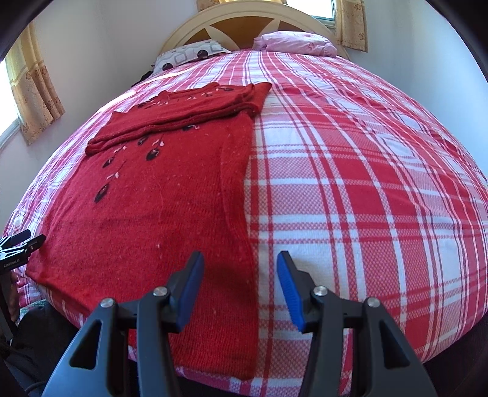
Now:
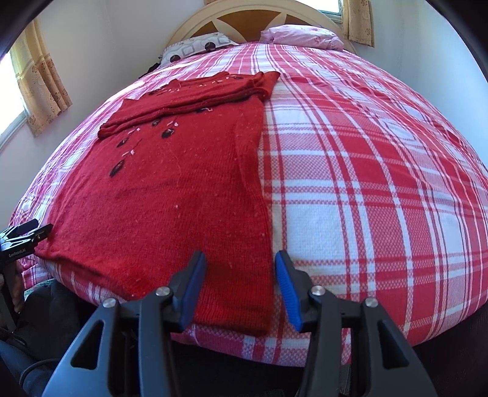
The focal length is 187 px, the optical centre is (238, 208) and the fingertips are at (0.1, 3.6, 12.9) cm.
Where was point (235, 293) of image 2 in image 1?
[219, 339]
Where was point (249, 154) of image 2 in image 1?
[234, 188]
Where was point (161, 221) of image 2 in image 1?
[143, 260]
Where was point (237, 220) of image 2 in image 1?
[221, 263]
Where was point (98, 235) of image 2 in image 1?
[85, 267]
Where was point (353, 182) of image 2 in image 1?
[348, 215]
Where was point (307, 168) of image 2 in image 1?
[298, 201]
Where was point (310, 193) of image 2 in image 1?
[300, 231]
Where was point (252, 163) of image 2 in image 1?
[237, 198]
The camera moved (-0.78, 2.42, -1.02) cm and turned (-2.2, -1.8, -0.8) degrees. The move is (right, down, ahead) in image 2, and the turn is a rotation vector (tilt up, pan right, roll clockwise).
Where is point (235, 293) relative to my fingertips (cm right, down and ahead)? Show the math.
Same point in image 1: (219, 339)
Lens distortion: too large to triangulate
Depth ≈ 10.7 cm
Right of the camera ≈ -0.2 cm
Down from the camera ≈ 5.2 cm
From the fingertips = (right, down, depth) - fingertips = (-0.2, 5.2, 10.7) - (0.1, 3.6, 12.9) = (-0.3, 1.6, -2.2) cm
Between the fingers? maybe
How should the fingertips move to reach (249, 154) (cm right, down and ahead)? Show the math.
Same point in image 1: (234, 188)
Lens distortion: small
With the camera's turn undone = (234, 188) rotated by (2.2, 1.8, 0.8) degrees = (240, 181)
Parallax in y = 181 - 154 = 27 px
Pixels from centre = 181 - 208 = -27 px
Depth = (focal length × move down - pixels from centre × move ahead) / parallax = (187 × 2.42 - (-27) × (-1.02)) / 27 = (452.54 - 27.54) / 27 = 425 / 27 = 15.7 cm
Right of the camera ≈ 1.0 cm
Down from the camera ≈ -4.7 cm
From the fingertips = (right, down, depth) - fingertips = (1.0, -4.7, 15.7) - (0.1, 3.6, 12.9) = (0.9, -8.3, 2.8) cm
Between the fingers? no
